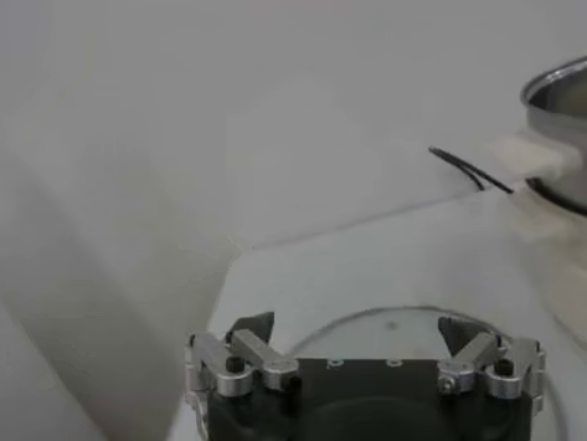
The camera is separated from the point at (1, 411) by 56 cm.
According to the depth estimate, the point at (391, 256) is 57 cm from the camera.
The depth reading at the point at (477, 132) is 62 cm.
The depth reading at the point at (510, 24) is 56 cm.
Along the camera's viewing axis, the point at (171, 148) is 63 cm out.
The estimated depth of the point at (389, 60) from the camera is 58 cm.
